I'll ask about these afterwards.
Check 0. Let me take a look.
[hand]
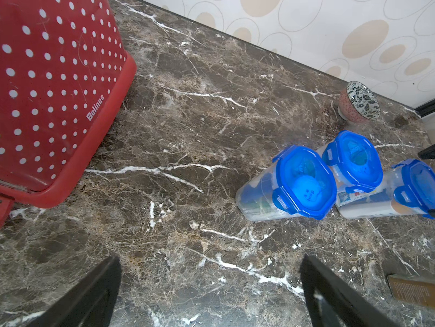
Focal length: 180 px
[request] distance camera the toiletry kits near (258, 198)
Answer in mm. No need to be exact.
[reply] 275 mm
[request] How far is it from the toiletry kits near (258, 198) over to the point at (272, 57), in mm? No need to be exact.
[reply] 439 mm
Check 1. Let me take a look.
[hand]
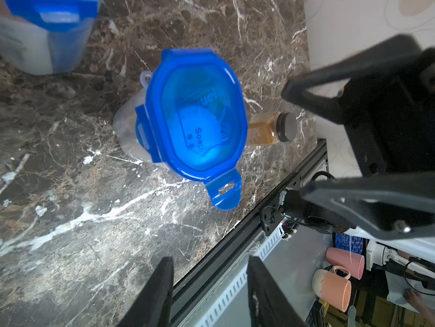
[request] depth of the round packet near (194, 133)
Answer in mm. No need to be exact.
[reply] 123 mm
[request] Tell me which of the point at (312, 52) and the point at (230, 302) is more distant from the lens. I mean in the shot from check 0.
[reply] The point at (312, 52)
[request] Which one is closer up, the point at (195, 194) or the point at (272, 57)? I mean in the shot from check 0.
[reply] The point at (195, 194)
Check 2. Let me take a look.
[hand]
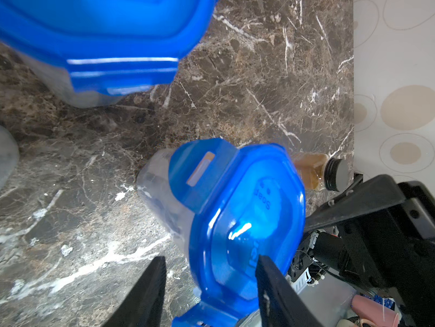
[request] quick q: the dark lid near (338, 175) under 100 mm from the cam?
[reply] Nope
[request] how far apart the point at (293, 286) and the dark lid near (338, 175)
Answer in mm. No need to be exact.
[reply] 284 mm
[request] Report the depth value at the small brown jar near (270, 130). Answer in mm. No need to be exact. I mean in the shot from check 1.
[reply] 293 mm
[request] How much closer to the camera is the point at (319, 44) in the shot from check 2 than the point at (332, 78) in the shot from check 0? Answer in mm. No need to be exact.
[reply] 216 mm
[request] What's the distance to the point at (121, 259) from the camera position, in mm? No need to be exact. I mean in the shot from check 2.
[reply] 196 mm
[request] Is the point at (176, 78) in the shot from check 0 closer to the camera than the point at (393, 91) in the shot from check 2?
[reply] Yep
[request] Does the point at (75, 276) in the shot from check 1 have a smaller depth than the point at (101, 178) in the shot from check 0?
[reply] Yep
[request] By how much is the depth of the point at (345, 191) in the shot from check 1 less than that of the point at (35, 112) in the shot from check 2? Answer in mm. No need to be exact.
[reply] 48 mm
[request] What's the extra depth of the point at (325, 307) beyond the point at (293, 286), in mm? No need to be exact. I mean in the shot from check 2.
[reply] 124 mm
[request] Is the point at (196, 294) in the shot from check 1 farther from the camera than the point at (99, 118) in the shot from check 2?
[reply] Yep
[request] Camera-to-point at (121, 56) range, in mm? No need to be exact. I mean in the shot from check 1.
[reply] 218 mm
